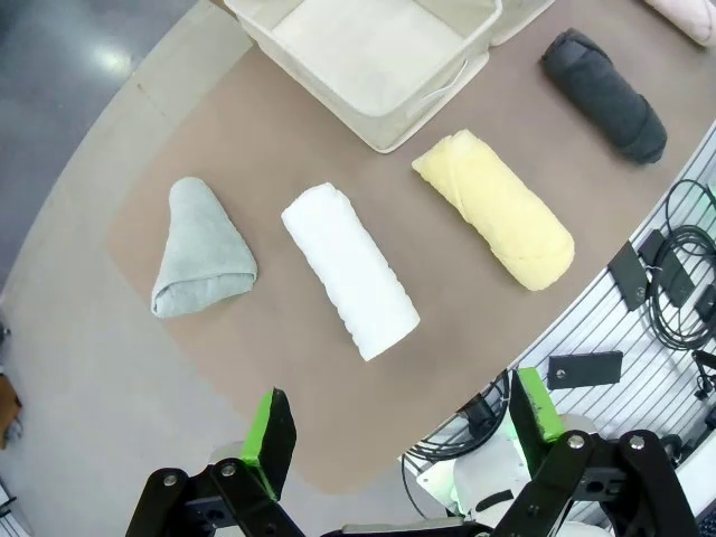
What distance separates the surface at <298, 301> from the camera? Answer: Maybe 0.559 m.
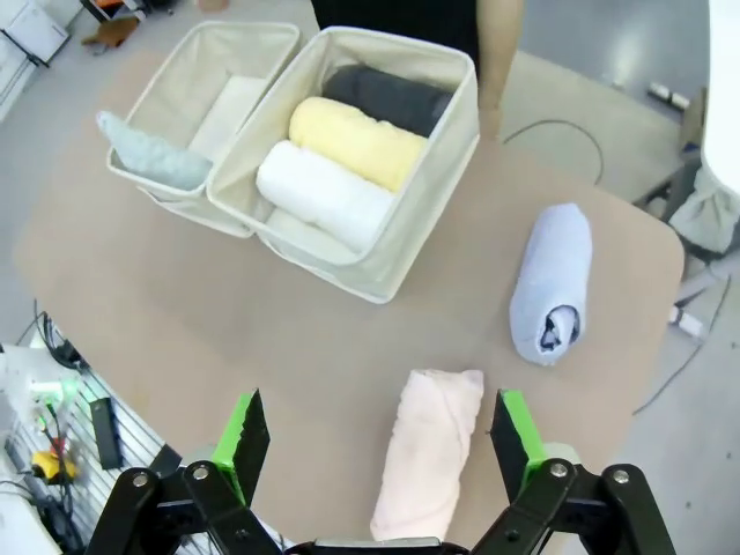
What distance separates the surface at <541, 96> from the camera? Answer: Maybe 1.500 m.
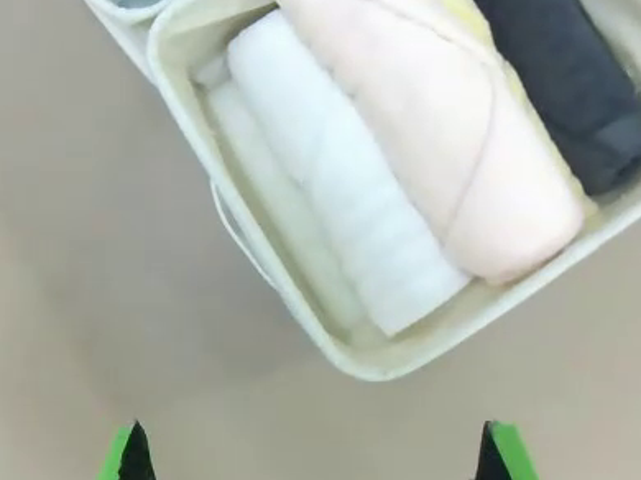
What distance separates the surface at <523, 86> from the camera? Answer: Maybe 0.369 m.
